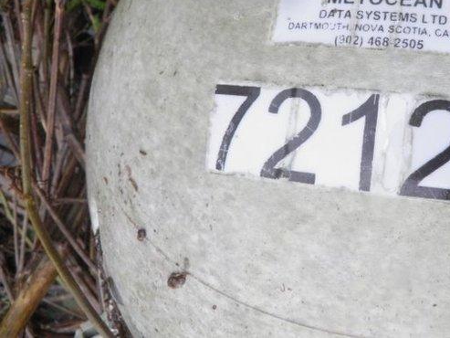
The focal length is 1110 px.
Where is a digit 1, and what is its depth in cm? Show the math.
Pixel: (367, 136)
Edge pixels: (365, 191), (371, 94)
Size in the image = √((371 − 365)² + (191 − 94)²) = 97 px
Physical size ≈ 5.3 cm
Depth = focal length × physical size / size in the image = 1110 × 5.3 / 97 = 60.6 cm
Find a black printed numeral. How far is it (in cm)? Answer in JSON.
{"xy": [442, 155], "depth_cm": 59.3}
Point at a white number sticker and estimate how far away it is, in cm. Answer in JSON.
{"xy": [382, 143], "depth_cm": 59.6}
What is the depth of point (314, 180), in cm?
60.5
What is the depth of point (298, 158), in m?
0.608
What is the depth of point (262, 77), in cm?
62.2
